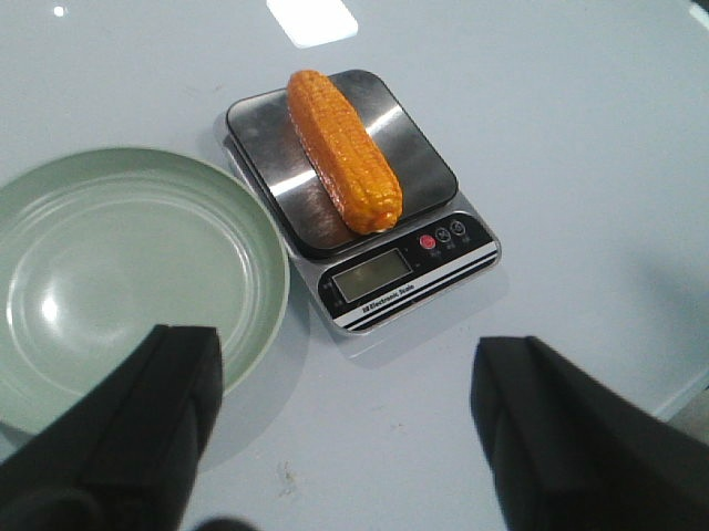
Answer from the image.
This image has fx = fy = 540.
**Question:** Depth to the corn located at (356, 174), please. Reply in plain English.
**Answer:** Approximately 34.2cm.

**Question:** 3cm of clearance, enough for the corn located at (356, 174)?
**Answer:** No.

